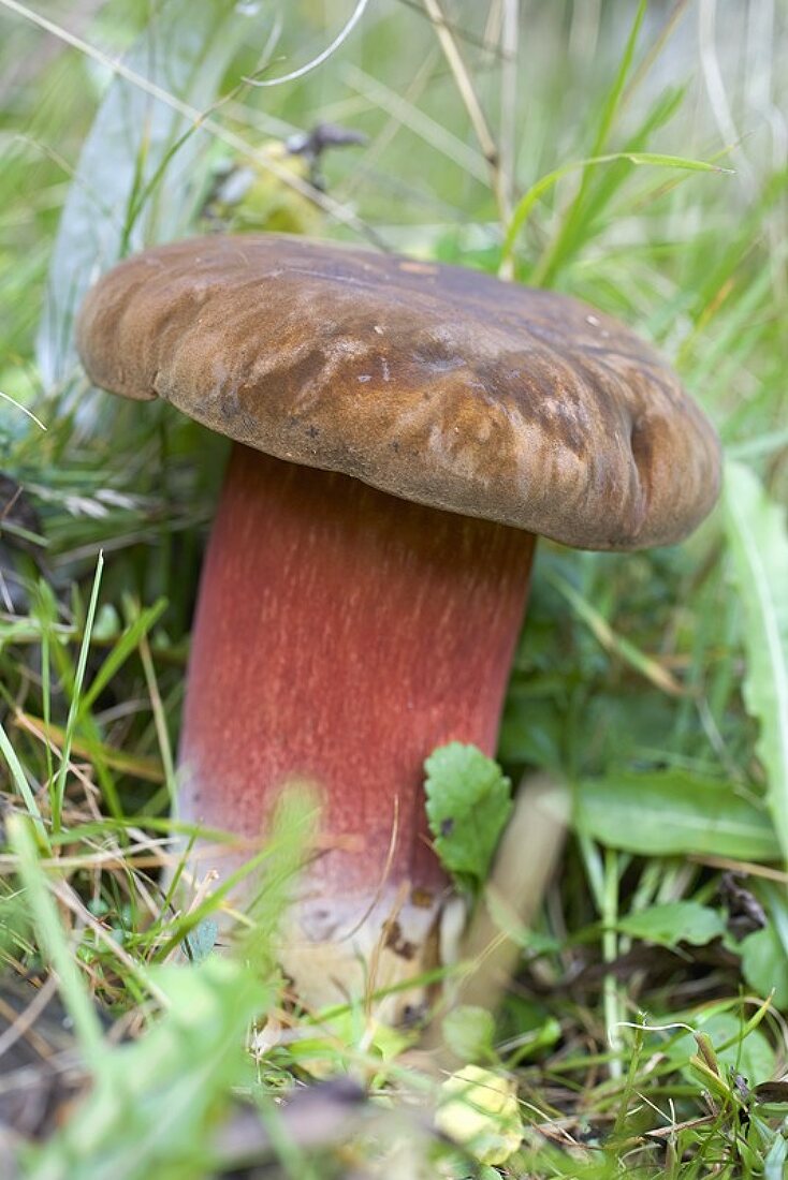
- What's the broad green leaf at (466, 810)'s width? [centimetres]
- 1.5 centimeters.
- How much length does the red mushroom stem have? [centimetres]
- 8.9 centimeters.
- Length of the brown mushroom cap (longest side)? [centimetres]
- 9.8 centimeters.
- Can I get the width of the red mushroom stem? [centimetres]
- 5.3 centimeters.
